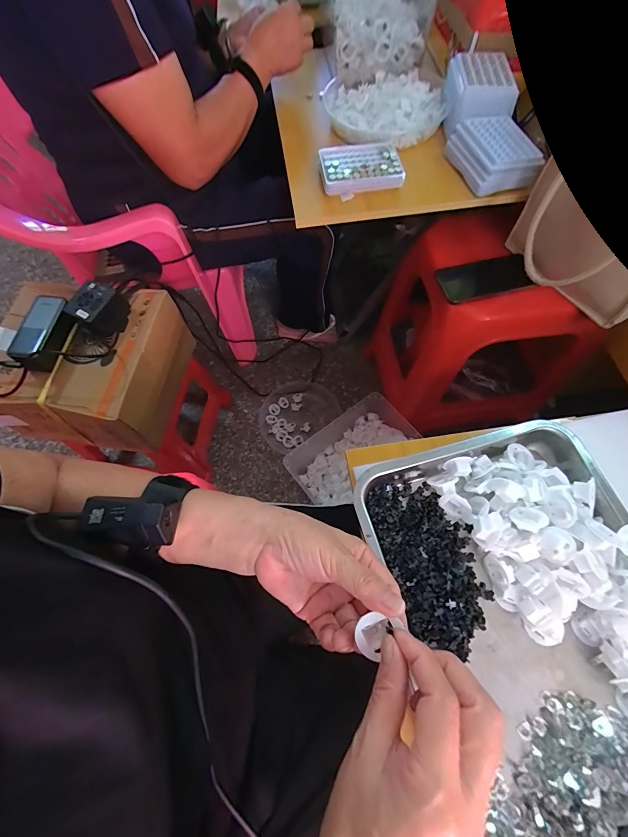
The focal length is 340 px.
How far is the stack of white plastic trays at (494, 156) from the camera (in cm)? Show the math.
Edge pixels: (444, 155), (543, 155)
Real size ≈ 17.5 cm
Apparent size = 543 − 444 = 99 px
Depth = focal length × real size / apparent size = 340 × 17.5 / 99 = 60.1 cm
